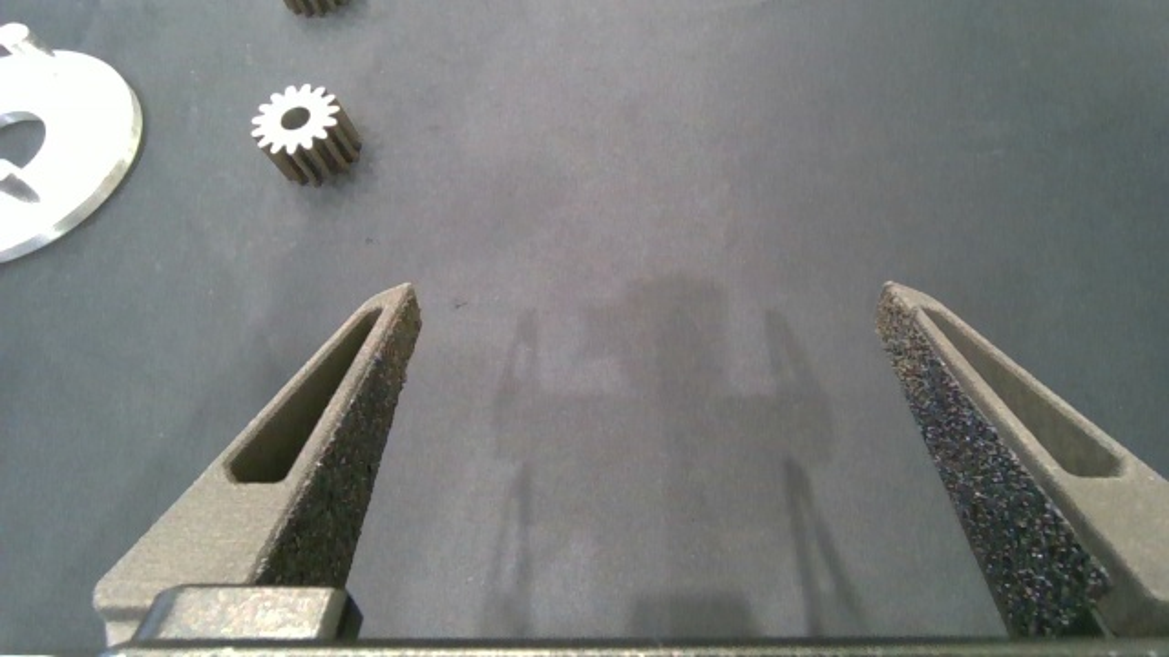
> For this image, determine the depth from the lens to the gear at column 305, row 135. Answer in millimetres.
274 mm
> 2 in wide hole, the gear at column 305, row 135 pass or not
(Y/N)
Y
